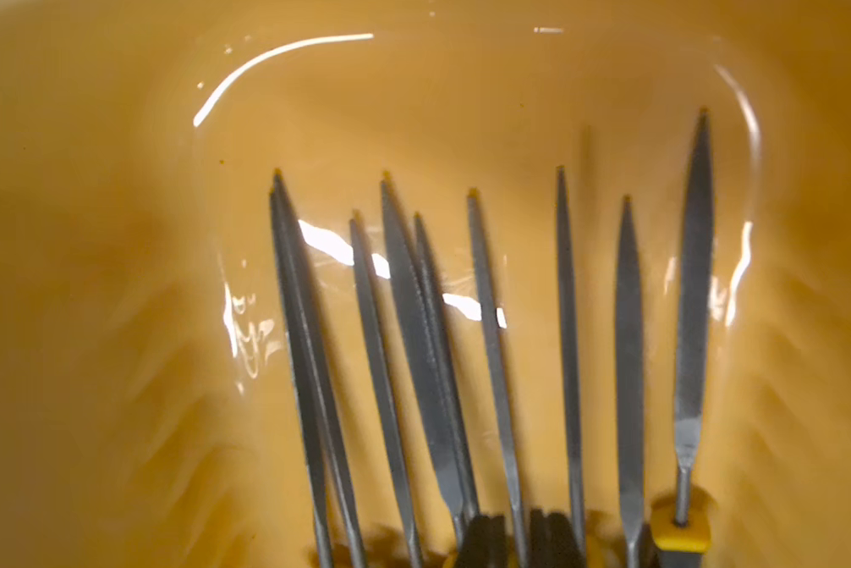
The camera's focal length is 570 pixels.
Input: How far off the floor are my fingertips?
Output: I'd estimate 6.0 cm.
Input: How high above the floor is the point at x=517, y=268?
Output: Its height is 0.0 cm.
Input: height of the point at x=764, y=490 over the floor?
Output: Its height is 1.7 cm.
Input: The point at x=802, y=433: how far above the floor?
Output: Its height is 2.0 cm.
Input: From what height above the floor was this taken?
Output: The camera is at 12.5 cm.
